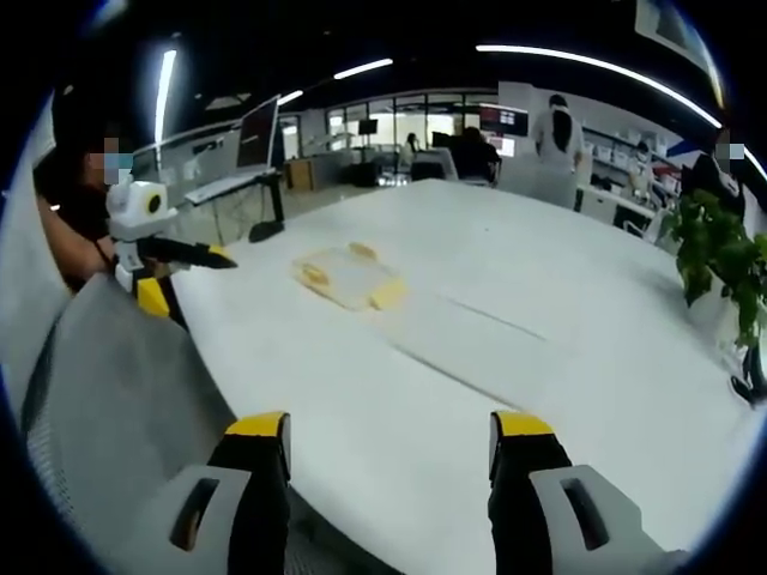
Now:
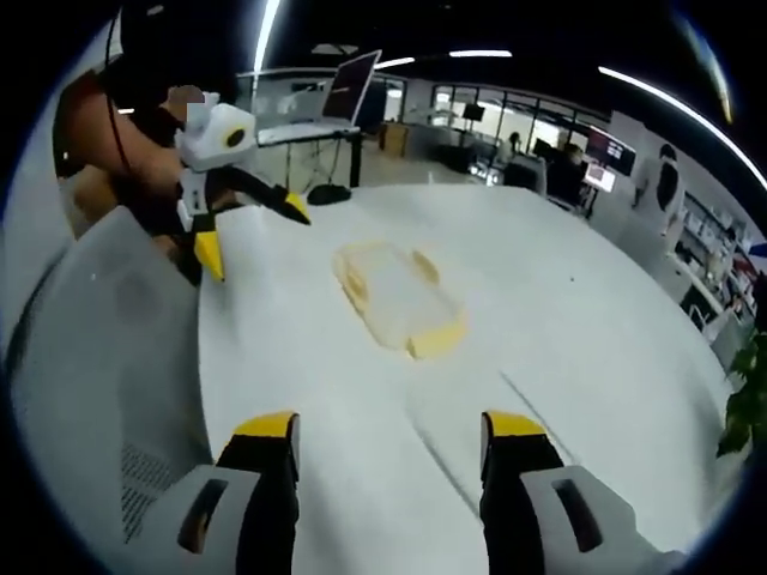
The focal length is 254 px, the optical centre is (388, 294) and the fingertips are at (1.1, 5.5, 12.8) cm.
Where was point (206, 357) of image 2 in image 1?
[216, 371]
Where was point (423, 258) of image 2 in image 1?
[359, 245]
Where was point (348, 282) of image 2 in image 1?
[307, 278]
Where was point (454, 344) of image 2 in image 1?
[404, 293]
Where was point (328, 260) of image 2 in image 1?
[286, 271]
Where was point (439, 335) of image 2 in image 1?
[391, 290]
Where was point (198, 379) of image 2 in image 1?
[220, 395]
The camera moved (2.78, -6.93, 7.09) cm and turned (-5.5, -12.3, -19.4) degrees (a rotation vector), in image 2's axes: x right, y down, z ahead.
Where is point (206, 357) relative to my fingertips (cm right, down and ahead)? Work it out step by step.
In image 1: (216, 371)
Lens distortion: large, but it mostly cancels out here
Without the rotation = (216, 371) rotated by (5.5, 12.3, 19.4) degrees = (278, 293)
Parallax in x = 278 - 206 = 72 px
Pixels from centre = 278 - 388 = -110 px
Depth = (focal length · move right - pixels from centre · move ahead) / parallax = (254 · 2.78 - (-110) · 7.09) / 72 = (706.12 - (-779.9)) / 72 = 1486.02 / 72 = 20.6 cm
Right of the camera ≈ -18.7 cm
Down from the camera ≈ 6.5 cm
From the fingertips = (right, down, depth) - fingertips = (-18.7, 6.5, 20.6) - (1.1, 5.5, 12.8) = (-19.8, 1.0, 7.8) cm
Between the fingers? no
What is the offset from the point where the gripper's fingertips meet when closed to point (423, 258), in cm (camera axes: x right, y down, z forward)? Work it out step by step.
In image 1: (359, 245)
Lens distortion: small
Without the rotation = (359, 245) rotated by (5.5, 12.3, 19.4) degrees = (435, 221)
Parallax in y = 221 - 258 = -37 px
Pixels from centre = 221 - 294 = -73 px
Depth = (focal length · move down - pixels from centre · move ahead) / parallax = (254 · (-6.93) - (-73) · 7.09) / (-37) = (-1760.22 - (-517.57)) / (-37) = -1242.65 / (-37) = 33.6 cm
Right of the camera ≈ 4.7 cm
Down from the camera ≈ -4.9 cm
From the fingertips = (right, down, depth) - fingertips = (4.7, -4.9, 33.6) - (1.1, 5.5, 12.8) = (3.6, -10.4, 20.8) cm
Between the fingers? no
